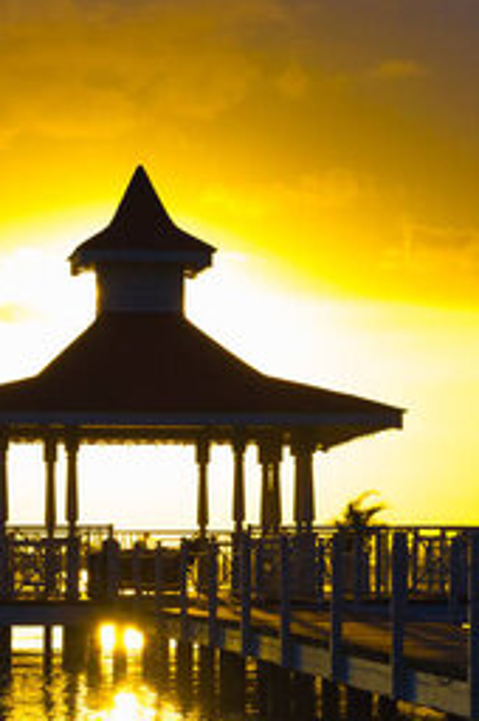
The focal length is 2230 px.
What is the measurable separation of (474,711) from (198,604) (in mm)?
18162

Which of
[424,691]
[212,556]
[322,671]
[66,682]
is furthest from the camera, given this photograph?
[66,682]

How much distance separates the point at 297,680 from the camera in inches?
1284

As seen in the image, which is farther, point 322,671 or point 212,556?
point 212,556

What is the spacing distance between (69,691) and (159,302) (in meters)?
7.88

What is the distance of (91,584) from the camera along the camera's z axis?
40.0 metres

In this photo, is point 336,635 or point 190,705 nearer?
point 336,635

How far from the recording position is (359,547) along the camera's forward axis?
31.2m

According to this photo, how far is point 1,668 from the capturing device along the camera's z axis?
44.1 m

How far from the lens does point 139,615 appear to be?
37.5 metres

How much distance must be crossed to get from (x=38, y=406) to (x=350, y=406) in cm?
544

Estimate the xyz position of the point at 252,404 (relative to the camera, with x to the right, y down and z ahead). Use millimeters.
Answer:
(221, 764, 38808)

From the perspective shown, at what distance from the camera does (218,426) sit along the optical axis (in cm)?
3952

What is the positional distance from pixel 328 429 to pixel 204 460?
3.34 metres

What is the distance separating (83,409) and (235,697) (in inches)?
248

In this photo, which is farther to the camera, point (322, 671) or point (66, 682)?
point (66, 682)

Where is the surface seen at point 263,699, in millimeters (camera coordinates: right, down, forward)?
(362, 5145, 33602)

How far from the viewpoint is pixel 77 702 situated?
36377 millimetres

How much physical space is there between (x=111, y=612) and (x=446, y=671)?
746 inches

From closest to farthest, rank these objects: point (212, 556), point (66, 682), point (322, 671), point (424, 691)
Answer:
point (424, 691) < point (322, 671) < point (212, 556) < point (66, 682)

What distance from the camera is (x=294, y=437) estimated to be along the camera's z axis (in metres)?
41.0

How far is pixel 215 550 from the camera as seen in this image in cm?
3509

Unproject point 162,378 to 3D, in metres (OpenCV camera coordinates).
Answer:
(-1.38, 0.33, 39.62)
